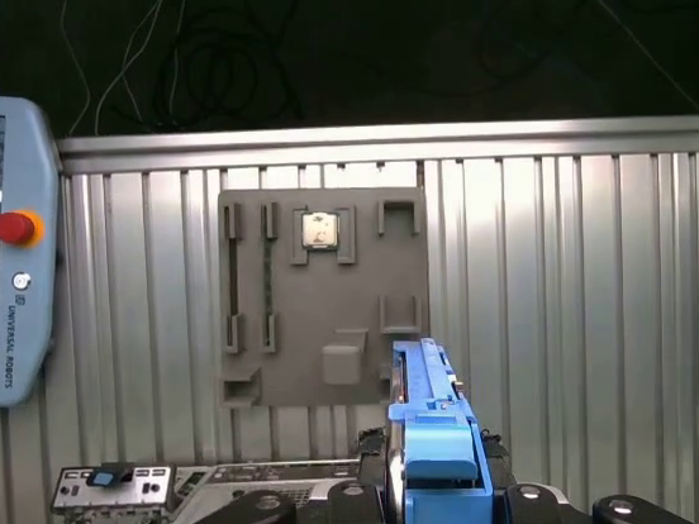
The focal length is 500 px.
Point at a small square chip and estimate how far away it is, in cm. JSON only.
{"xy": [319, 230], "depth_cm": 48.4}
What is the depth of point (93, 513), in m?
0.385
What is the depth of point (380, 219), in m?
0.477
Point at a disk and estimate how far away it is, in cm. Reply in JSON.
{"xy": [432, 434], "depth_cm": 12.2}
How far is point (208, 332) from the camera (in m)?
0.507
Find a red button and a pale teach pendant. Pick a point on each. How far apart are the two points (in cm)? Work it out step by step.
Red button: at (14, 228), depth ≈ 44.8 cm
Pale teach pendant: at (9, 277), depth ≈ 46.7 cm
Offset across the image ≈ 4.9 cm
Depth offset = 46.7 - 44.8 = 1.9 cm
Total distance = sqrt(offset across the image^2 + depth offset^2) = sqrt(4.9^2 + 1.9^2) = 5.3 cm
